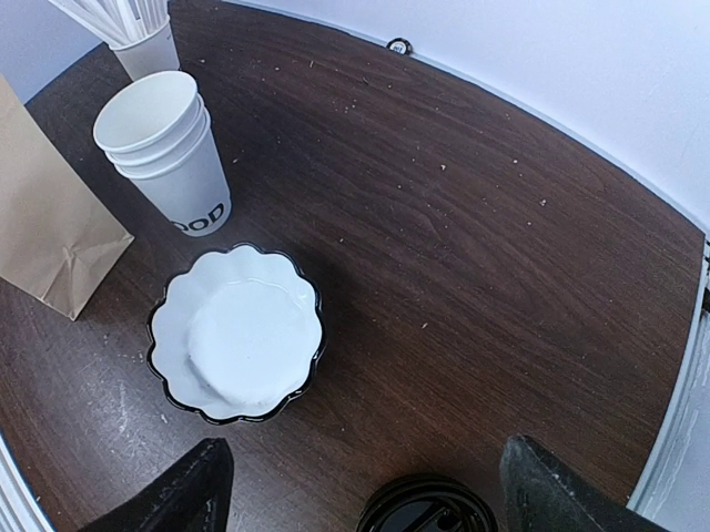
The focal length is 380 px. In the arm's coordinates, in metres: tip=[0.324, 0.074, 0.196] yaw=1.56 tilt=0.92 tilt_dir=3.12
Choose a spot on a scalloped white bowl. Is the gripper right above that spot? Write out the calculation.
Scalloped white bowl: pixel (235, 327)
Where the gripper would land: (365, 457)
Error right in the picture ~ -0.103 m
Error up in the picture ~ 0.101 m
Picture right, in the arm's axes = (cos(yaw), sin(yaw)) = (cos(1.56), sin(1.56)) = (0.011, 1.000)
Picture up, in the arm's axes = (-sin(yaw), cos(yaw)) = (-1.000, 0.011)
Move = error right * picture right + error up * picture up = -0.103 * (0.011, 1.000) + 0.101 * (-1.000, 0.011) = (-0.102, -0.102) m
Target = tip + move = (0.324, 0.074) + (-0.102, -0.102) = (0.222, -0.028) m
Length of the move = sqrt((-0.102)**2 + (-0.102)**2) = 0.144 m
Lined up (within 0.02 m)? 0.144 >= 0.02, so no
